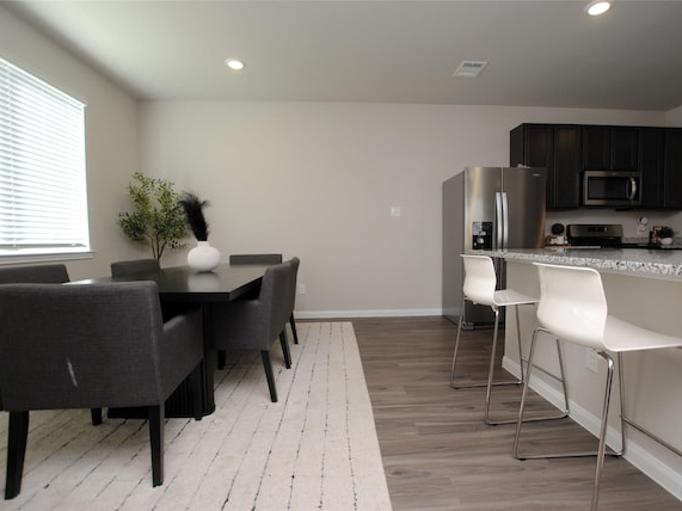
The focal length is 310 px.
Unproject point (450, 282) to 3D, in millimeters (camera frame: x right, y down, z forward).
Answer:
(1261, 308, 3541)

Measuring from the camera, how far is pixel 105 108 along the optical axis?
322cm

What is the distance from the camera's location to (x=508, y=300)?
1.66m

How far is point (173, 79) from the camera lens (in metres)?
3.22

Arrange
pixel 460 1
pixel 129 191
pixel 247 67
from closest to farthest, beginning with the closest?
pixel 460 1 < pixel 247 67 < pixel 129 191

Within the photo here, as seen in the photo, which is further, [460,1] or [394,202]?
[394,202]

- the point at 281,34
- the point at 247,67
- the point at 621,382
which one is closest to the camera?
the point at 621,382

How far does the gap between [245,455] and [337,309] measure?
2.53 metres

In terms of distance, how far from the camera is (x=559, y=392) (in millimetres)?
1729

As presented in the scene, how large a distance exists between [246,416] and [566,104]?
183 inches

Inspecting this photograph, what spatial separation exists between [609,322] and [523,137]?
122 inches

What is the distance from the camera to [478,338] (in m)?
2.98

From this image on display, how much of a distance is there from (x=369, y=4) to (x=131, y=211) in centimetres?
317

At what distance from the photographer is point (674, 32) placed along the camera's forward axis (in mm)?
2371

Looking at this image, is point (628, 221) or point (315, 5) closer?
point (315, 5)

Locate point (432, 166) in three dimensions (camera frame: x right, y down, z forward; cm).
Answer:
(113, -109, 381)

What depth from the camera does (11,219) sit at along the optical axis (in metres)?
2.30

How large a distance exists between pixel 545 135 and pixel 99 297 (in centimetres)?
430

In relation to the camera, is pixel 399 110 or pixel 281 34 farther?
pixel 399 110

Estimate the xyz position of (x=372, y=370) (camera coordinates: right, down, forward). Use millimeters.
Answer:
(229, 832, 2254)

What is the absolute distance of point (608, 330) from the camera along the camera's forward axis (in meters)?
1.07

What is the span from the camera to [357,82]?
325cm

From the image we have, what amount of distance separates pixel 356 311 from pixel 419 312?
2.58 feet
